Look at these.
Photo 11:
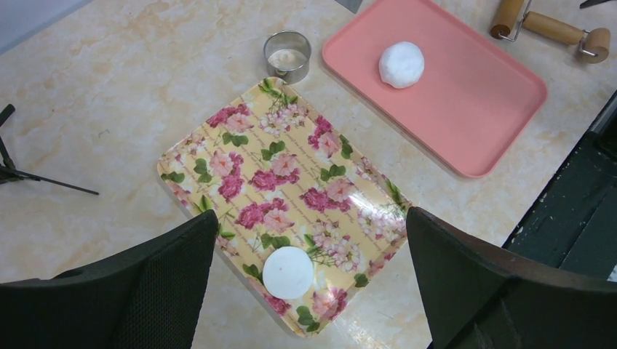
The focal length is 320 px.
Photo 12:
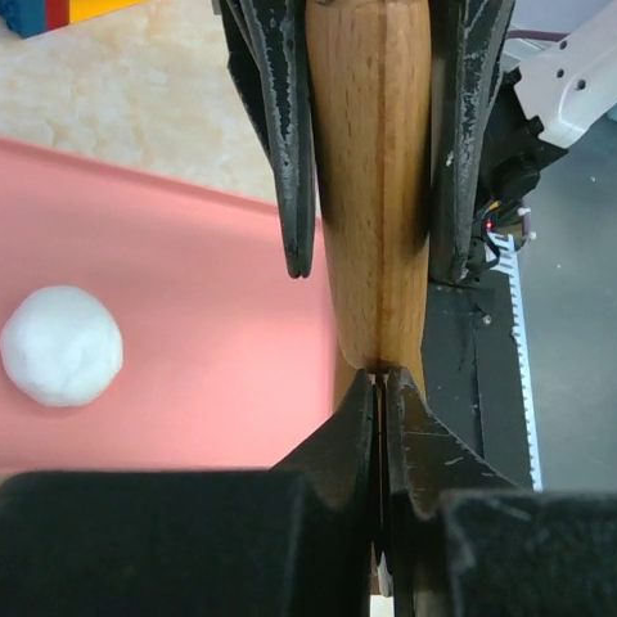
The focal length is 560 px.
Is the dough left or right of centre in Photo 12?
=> left
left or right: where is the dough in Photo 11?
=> right
